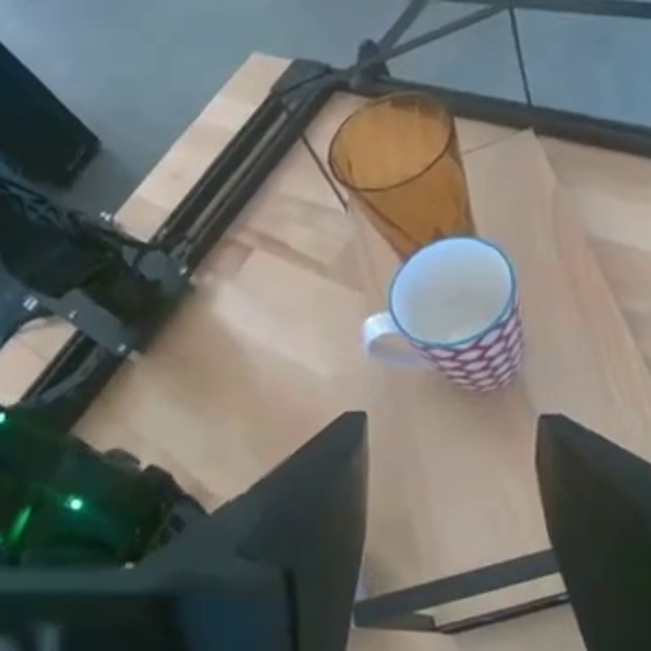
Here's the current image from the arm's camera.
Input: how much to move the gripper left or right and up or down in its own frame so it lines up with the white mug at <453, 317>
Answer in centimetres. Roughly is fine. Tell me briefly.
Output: It's 2 centimetres right and 7 centimetres down.
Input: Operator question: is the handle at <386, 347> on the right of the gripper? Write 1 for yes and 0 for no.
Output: 0
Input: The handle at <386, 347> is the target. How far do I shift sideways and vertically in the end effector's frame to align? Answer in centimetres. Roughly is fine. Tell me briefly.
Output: Move the gripper 3 centimetres left and 10 centimetres down.
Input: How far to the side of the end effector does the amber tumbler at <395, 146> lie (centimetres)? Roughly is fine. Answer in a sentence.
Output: Lining my fingers up with the amber tumbler at <395, 146> takes a sideways move of 2 centimetres left.
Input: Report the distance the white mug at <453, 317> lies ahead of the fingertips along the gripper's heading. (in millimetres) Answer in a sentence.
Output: The gripper's remaining advance to be level with the white mug at <453, 317> is 289 millimetres.
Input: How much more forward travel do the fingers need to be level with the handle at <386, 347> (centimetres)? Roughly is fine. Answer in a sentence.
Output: Counting only the direction the gripper points, the handle at <386, 347> is ahead of the jaw tips by 30 centimetres.
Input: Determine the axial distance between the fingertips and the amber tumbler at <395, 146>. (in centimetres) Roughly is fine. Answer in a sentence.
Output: To be level with the amber tumbler at <395, 146>, the gripper must still advance 37 centimetres.
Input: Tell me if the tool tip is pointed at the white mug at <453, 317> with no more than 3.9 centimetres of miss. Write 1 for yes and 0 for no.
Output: 0
